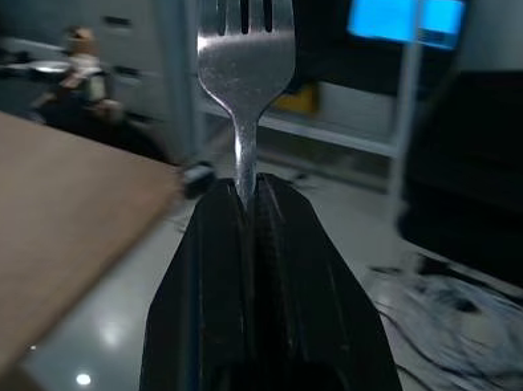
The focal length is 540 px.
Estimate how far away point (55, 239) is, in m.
0.341
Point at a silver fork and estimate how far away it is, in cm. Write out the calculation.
Pixel: (244, 64)
Edge pixels: (198, 51), (294, 51)
Apparent size = 294 - 198 = 96 px
Physical size ≈ 2.2 cm
Distance from the camera = focal length × physical size / apparent size = 540 × 2.2 / 96 = 12.4 cm
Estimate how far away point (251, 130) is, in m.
0.113
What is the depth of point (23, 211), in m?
0.371
